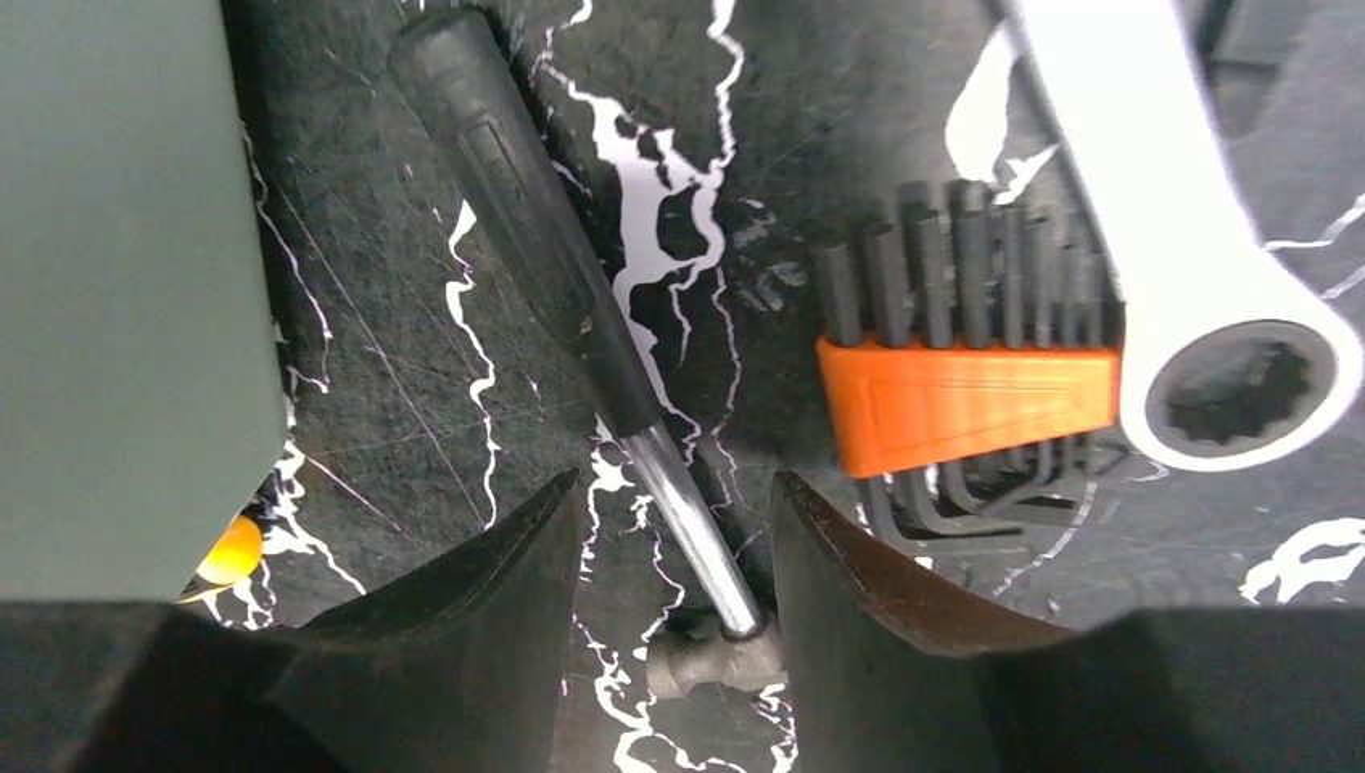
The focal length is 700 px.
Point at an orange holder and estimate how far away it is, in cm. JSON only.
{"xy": [931, 406], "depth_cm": 13.0}
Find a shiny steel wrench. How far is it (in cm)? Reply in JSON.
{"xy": [1216, 298], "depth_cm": 11.0}
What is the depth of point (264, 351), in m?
0.14
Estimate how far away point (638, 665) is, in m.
0.21
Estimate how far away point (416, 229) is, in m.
0.14
